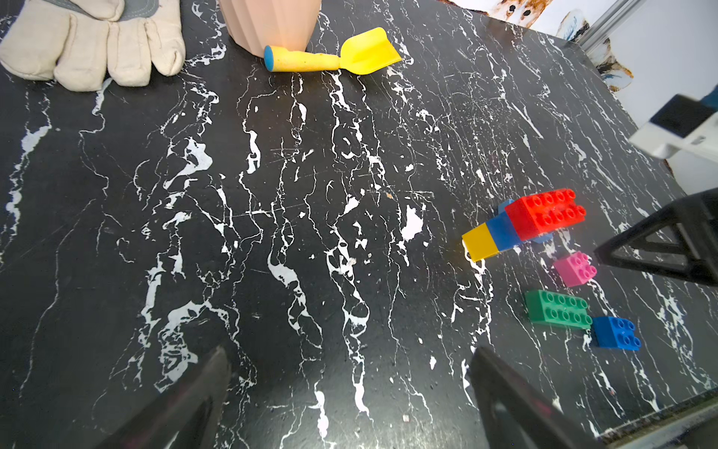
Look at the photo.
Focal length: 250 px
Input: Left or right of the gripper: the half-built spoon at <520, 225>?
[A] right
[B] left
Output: A
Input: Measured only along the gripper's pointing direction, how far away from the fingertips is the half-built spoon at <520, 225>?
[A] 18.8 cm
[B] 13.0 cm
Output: B
